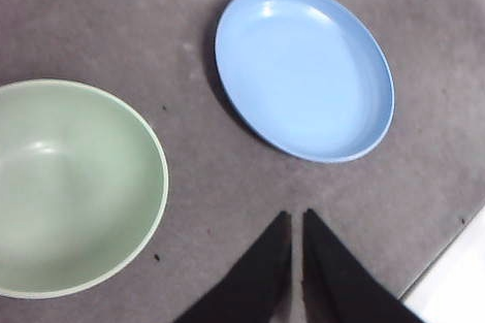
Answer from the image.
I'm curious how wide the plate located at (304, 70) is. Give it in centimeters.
20.0cm.
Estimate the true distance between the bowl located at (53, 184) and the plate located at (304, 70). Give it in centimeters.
25.4cm.
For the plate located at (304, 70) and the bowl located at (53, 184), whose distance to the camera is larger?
The plate.
